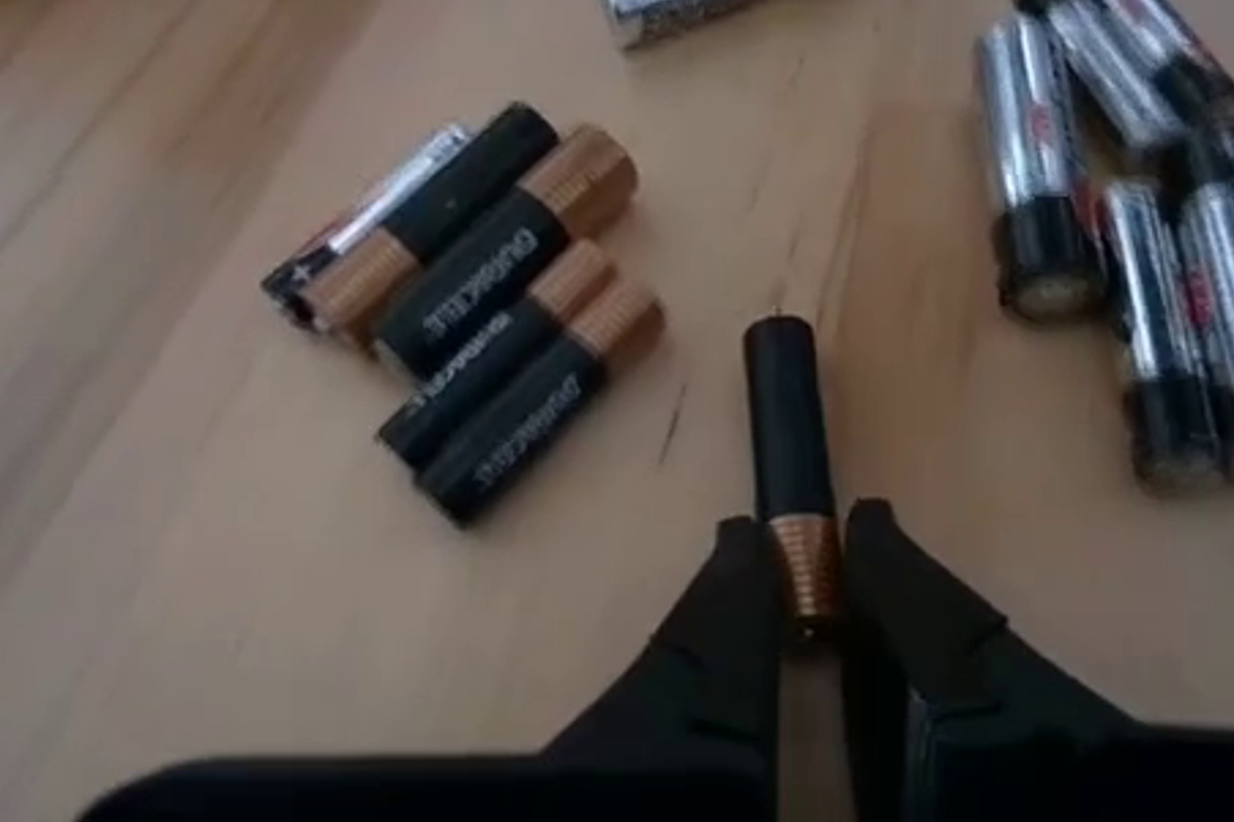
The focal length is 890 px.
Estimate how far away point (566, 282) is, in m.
0.131
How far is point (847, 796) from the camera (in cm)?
7.9
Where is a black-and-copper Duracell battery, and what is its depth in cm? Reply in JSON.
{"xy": [566, 200], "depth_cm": 13.6}
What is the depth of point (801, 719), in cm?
9.3
